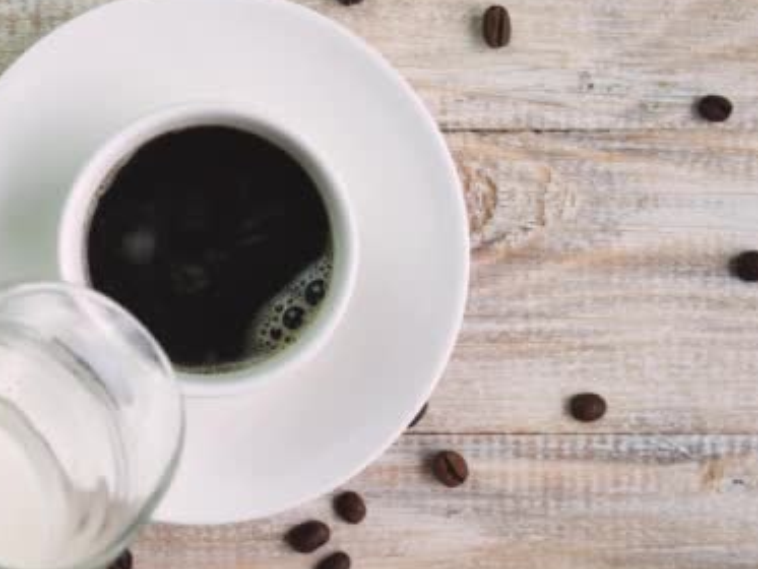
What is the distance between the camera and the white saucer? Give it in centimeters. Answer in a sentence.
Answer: Its depth is about 59.9 cm.
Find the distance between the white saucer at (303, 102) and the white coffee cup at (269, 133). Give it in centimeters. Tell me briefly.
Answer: Around 2.7 cm.
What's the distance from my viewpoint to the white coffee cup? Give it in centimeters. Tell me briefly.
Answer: Roughly 57.6 cm.
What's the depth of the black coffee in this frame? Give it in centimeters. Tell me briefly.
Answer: Around 60.3 cm.
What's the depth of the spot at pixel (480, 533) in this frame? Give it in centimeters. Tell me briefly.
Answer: 66.2 cm or so.
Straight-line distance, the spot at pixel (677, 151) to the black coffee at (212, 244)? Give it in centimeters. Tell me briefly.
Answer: Approximately 15.7 cm.
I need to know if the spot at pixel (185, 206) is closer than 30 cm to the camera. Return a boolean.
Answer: false
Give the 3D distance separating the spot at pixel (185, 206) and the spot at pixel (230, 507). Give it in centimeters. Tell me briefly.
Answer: Estimated: 8.4 cm.
